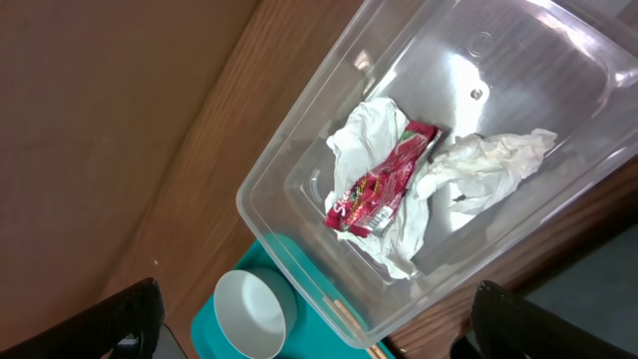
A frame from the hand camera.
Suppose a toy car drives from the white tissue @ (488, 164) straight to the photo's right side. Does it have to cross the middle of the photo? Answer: no
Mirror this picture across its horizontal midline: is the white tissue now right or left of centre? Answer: right
